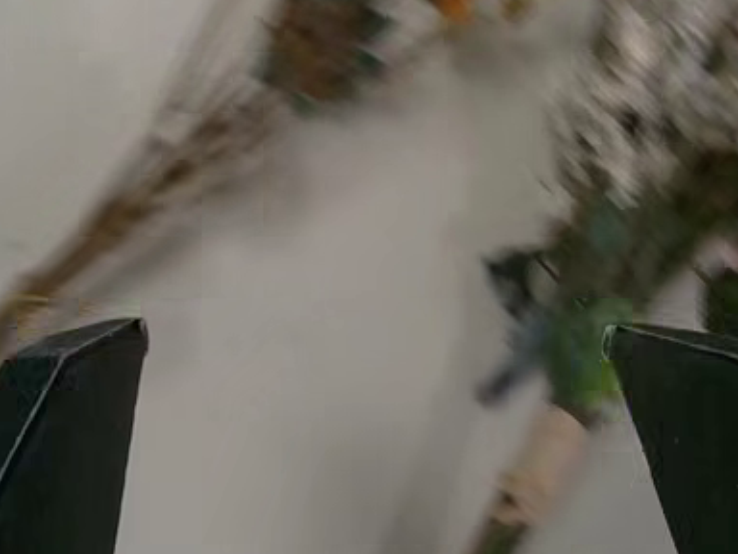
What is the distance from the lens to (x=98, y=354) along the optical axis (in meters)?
0.083

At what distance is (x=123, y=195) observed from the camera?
209 mm

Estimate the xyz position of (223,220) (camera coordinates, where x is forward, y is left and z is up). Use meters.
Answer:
(0.215, 0.042, 0.016)

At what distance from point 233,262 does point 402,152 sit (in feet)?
0.224

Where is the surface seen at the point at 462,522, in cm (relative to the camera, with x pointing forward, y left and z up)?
(20.7, -2.5, -6.6)

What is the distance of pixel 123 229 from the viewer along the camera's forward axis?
204mm

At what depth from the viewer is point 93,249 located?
0.200 m

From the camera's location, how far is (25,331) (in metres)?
0.186

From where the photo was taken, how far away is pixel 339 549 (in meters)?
0.195

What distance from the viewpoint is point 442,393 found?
221 millimetres

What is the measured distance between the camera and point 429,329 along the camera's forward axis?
228 mm

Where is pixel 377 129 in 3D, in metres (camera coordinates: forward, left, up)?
(0.244, -0.002, 0.047)

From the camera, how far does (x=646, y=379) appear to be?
99 millimetres
